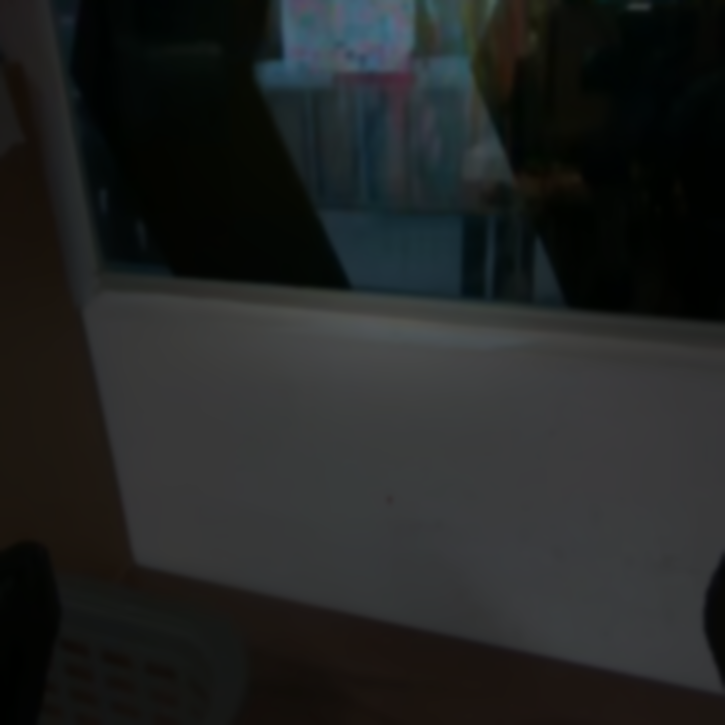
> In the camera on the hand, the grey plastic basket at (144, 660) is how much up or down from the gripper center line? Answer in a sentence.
Shift 332 mm down to line up.
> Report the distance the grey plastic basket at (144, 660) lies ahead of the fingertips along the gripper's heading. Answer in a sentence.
I'd say 255 mm.
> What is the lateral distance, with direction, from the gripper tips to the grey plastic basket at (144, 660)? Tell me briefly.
Just about 154 mm to the left.
